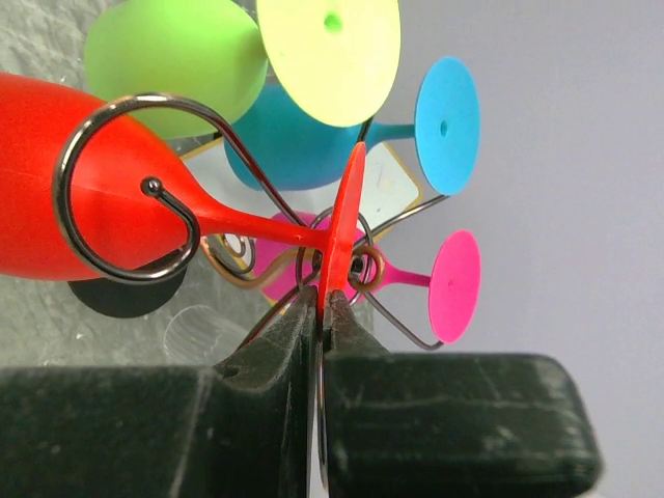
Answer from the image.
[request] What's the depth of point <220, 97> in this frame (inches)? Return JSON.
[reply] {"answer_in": 8.2}
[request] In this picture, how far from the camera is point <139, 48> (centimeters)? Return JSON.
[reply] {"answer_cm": 19.9}
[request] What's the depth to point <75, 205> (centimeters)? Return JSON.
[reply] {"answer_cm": 13.4}
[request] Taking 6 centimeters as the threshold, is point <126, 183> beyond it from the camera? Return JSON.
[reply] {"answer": true}
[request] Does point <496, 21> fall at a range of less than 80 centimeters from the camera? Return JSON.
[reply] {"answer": true}
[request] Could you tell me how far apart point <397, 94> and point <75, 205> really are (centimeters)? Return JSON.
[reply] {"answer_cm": 60.5}
